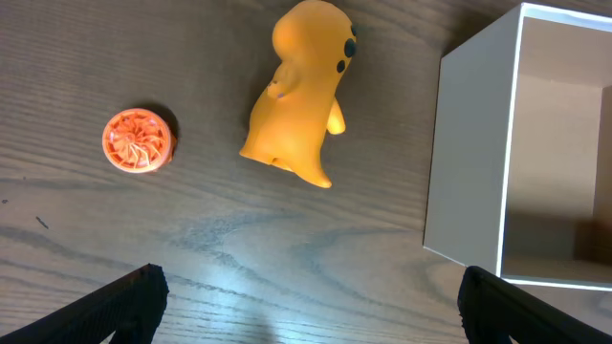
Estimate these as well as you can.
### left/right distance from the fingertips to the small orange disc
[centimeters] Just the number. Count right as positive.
-13.5

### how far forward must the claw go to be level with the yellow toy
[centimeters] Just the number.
14.6

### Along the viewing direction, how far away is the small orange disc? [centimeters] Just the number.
24.6

